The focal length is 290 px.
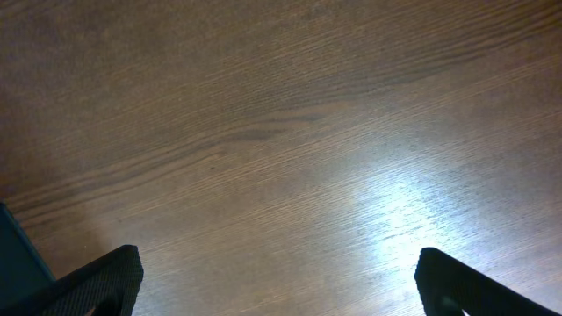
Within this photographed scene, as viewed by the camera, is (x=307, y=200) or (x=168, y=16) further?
(x=307, y=200)

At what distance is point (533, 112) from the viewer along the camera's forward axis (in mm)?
289

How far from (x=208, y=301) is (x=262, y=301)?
62mm

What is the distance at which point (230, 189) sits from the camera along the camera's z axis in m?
0.29

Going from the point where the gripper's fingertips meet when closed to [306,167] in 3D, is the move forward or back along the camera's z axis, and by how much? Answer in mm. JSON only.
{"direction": "forward", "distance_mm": 195}

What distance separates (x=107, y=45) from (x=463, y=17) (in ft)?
1.07

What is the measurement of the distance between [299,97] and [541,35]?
23.9 centimetres

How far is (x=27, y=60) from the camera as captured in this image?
0.828ft

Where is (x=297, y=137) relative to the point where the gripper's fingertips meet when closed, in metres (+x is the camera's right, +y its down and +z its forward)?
(0.019, -0.054, 0.187)

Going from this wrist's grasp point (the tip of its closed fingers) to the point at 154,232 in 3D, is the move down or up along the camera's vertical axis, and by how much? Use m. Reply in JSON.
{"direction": "down", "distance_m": 0.044}

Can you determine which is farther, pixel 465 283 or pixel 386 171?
pixel 386 171

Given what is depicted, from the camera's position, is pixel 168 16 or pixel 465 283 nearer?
pixel 465 283

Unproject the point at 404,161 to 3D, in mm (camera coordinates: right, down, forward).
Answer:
(130, 4, 294)

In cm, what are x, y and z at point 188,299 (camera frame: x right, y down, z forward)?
(-10.2, 16.1, 32.0)

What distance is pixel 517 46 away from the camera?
0.892 ft

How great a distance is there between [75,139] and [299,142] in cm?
21.6

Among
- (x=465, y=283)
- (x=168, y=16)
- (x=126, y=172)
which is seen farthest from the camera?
(x=126, y=172)

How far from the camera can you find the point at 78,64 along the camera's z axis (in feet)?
0.84

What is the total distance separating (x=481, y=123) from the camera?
0.29 meters

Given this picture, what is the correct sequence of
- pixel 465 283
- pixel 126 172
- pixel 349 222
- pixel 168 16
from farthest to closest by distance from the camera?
pixel 349 222 > pixel 126 172 > pixel 168 16 > pixel 465 283

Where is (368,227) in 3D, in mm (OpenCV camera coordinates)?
(98, 77, 310)

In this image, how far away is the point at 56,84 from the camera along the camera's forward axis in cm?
25.8

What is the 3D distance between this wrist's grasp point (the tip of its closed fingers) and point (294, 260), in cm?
23.4

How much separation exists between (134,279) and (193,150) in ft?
0.65

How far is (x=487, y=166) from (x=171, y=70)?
0.34 metres

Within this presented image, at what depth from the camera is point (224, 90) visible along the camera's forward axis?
26.7 cm

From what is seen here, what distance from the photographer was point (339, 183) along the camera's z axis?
296mm
